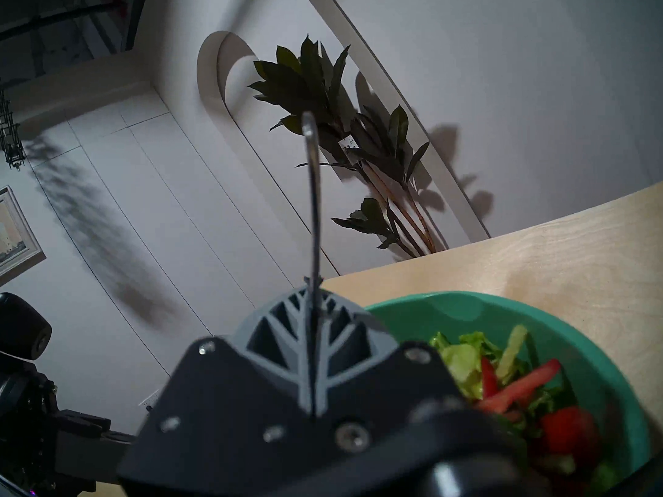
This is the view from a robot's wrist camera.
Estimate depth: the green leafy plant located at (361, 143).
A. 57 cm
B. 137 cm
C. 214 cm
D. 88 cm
B.
